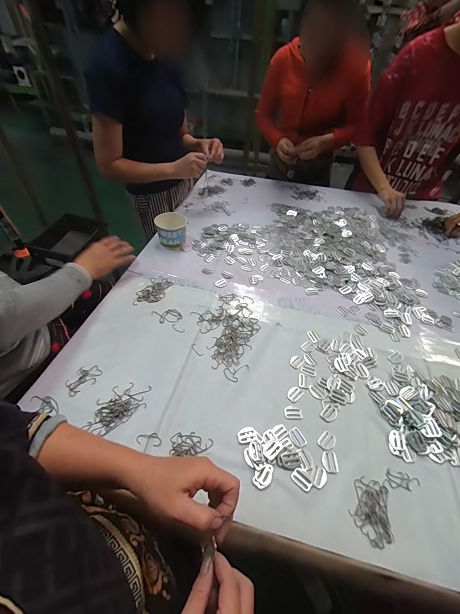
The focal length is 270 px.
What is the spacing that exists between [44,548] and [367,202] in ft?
4.290

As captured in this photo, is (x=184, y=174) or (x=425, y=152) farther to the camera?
(x=425, y=152)

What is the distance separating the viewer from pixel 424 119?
1.008 metres

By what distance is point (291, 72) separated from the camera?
1.104 metres

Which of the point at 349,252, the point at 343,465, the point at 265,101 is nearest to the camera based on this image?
the point at 343,465

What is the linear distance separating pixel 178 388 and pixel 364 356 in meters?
0.402

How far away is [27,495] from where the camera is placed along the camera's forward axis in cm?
21.9

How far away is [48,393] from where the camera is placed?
0.507 m

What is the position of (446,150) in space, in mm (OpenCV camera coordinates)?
(810, -586, 1024)

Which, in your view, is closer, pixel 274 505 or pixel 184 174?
pixel 274 505

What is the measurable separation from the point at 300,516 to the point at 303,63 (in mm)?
1455

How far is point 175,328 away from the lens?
2.073 feet

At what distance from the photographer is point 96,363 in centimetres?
55.6

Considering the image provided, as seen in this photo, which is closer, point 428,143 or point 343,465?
point 343,465

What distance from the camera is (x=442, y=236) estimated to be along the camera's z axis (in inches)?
38.54

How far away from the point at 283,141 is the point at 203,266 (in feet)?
2.463

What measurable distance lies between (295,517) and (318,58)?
1446 millimetres

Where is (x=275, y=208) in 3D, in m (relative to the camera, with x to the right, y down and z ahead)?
(0.175, -0.382, 1.056)

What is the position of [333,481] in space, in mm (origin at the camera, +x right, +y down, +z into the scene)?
(164, 276, 435)

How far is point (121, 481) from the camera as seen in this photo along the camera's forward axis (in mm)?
297

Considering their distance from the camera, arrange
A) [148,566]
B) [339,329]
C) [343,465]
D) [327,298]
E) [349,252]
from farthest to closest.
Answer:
[349,252] > [327,298] > [339,329] > [343,465] > [148,566]

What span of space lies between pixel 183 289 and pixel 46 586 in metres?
0.579

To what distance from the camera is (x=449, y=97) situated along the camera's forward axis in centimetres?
98.9
